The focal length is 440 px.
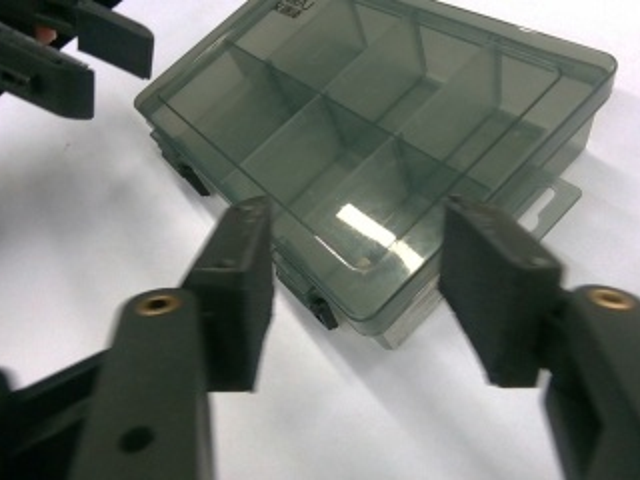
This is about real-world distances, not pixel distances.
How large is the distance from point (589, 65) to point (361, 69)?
9.7 cm

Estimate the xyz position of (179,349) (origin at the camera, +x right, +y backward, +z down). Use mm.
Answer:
(-20, -64, 16)

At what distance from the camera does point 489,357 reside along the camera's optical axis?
82 mm

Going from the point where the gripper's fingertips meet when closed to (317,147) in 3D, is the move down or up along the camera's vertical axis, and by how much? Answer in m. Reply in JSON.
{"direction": "up", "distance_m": 0.053}

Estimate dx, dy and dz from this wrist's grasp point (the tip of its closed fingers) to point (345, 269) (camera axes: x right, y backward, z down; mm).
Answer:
(-2, -36, 3)

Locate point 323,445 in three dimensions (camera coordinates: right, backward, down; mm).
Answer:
(1, -167, 79)

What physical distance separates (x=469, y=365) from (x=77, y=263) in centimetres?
23.3

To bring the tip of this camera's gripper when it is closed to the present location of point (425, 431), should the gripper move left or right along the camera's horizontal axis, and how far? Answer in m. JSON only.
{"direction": "right", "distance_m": 0.027}

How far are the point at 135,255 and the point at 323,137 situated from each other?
129 millimetres

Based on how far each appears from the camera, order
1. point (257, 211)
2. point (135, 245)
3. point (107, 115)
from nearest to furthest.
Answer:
1. point (257, 211)
2. point (135, 245)
3. point (107, 115)

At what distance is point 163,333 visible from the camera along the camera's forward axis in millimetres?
67

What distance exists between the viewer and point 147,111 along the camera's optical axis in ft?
0.78

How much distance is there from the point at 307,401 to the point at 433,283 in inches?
2.83

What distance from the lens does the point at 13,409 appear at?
0.200ft

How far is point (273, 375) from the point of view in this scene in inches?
7.41

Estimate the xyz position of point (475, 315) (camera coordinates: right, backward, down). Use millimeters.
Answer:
(31, -87, 15)

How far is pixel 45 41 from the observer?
0.753ft

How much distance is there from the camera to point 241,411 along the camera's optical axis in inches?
7.30

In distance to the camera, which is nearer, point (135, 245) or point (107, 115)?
point (135, 245)

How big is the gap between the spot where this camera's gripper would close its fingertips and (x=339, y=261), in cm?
3.9

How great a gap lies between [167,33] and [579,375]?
399 mm

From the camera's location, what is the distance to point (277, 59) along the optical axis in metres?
0.23

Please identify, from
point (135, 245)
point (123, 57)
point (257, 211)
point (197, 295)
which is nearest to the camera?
point (197, 295)

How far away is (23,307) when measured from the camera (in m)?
0.27

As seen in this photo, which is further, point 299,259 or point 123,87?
point 123,87

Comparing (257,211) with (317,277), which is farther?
(317,277)

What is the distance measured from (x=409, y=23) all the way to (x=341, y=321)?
0.483ft
